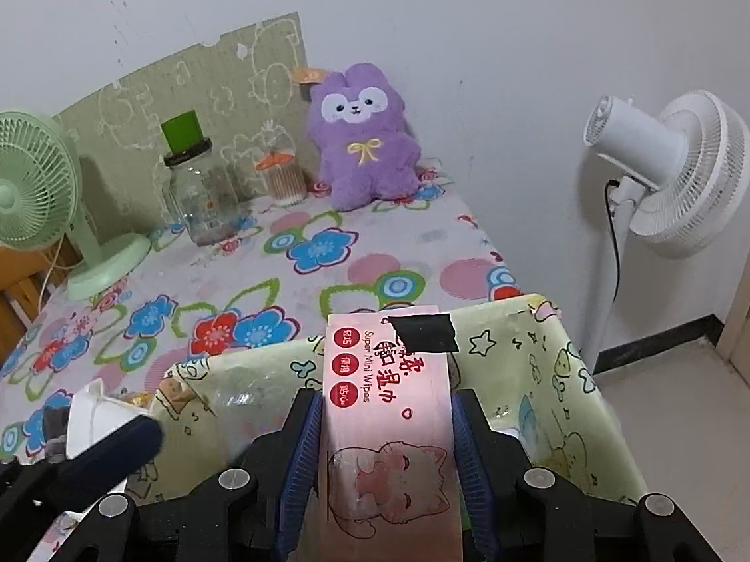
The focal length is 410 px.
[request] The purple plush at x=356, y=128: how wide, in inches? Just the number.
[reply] 4.7
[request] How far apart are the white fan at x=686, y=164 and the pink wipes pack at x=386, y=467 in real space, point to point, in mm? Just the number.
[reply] 614
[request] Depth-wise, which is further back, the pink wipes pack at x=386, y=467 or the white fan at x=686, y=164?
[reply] white fan
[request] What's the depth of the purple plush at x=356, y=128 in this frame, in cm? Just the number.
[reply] 50.0
